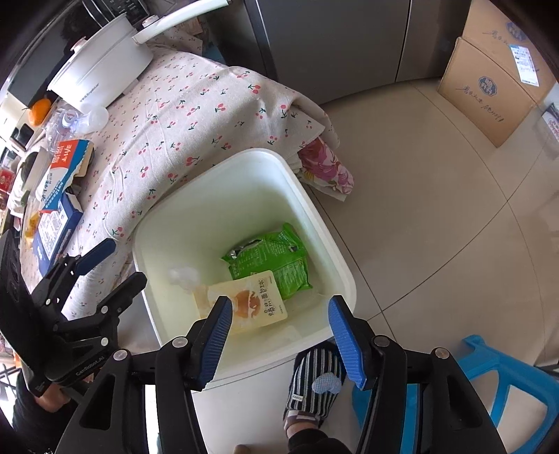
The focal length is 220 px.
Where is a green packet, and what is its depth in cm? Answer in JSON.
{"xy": [280, 253], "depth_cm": 40.8}
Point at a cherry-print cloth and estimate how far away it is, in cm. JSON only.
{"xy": [193, 111], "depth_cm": 19.8}
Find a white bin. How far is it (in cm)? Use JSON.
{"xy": [245, 197], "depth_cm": 30.9}
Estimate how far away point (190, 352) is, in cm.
6.8
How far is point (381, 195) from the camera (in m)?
0.453
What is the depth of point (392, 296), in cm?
40.9
